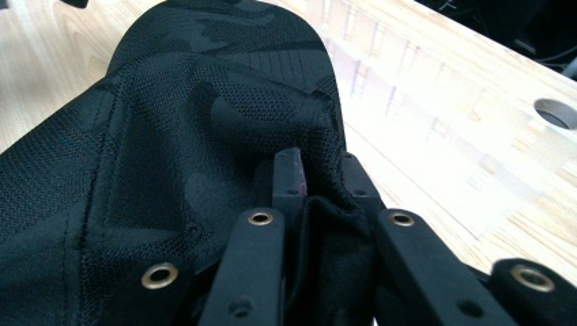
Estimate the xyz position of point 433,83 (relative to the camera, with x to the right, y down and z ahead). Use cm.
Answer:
(16.8, -9.2, 34.1)

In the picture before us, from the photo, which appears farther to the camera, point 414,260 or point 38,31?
point 38,31

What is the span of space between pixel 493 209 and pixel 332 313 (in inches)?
9.23

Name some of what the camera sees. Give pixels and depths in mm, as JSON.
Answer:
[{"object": "cloth", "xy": [204, 136], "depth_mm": 135}]

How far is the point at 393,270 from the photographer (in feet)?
0.208

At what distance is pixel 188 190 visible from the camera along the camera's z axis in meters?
0.129

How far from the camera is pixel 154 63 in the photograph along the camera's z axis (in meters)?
0.152

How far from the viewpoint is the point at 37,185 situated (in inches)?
4.38

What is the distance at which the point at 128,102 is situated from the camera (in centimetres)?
14.6

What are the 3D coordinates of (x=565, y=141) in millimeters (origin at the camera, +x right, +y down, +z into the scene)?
(273, -20, 289)

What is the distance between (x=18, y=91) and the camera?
0.290 meters

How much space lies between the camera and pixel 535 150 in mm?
291

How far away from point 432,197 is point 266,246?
218mm

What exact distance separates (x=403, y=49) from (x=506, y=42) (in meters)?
1.464

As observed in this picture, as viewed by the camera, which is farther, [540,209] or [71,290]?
[540,209]

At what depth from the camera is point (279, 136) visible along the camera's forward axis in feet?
0.391

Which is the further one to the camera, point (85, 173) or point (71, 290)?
point (85, 173)

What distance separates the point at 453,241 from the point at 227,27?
0.722 feet
